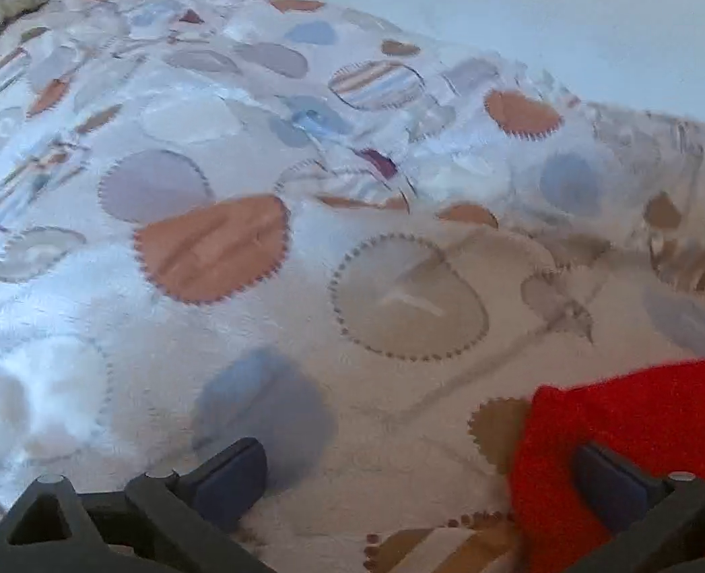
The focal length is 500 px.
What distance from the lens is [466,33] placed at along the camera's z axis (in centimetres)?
117.4

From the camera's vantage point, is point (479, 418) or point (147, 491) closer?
point (147, 491)

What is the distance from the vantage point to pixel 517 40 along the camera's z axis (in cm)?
112.8

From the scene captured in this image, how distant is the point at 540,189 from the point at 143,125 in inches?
10.16

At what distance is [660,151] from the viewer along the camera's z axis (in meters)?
0.352

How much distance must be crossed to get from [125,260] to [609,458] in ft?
0.631

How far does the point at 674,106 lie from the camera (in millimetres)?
1015

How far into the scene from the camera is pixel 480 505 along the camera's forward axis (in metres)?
0.137

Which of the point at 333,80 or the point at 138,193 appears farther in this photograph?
the point at 333,80

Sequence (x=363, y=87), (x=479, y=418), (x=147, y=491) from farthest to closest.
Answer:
1. (x=363, y=87)
2. (x=479, y=418)
3. (x=147, y=491)

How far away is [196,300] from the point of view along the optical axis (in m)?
0.197

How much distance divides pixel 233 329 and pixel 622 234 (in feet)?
0.839

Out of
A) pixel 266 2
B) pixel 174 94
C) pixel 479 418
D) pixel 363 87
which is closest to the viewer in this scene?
pixel 479 418

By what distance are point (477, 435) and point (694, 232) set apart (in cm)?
26.6

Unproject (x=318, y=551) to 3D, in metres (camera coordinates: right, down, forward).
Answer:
(-0.011, 0.068, 0.118)

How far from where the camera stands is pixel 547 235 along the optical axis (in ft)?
0.952

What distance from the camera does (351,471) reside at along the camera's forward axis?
14.5 centimetres

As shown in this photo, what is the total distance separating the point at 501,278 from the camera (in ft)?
0.803

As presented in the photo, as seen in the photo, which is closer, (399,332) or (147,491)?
(147,491)

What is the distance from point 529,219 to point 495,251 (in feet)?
0.197

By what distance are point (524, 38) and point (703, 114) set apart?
0.498 meters

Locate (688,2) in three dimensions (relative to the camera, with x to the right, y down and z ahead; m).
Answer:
(0.795, -0.740, 0.899)

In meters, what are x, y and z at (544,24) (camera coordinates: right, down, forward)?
(0.457, -0.674, 1.084)
